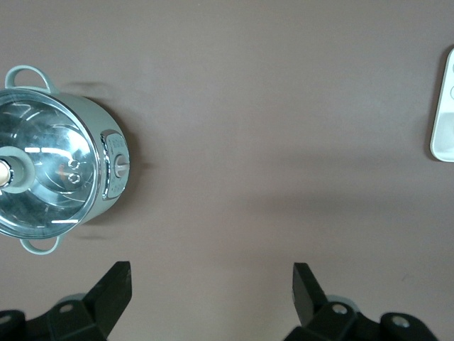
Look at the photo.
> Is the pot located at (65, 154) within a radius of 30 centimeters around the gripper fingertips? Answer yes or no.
no
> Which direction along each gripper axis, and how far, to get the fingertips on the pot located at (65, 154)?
28.7 centimeters left / 6.7 centimeters up / 33.8 centimeters forward
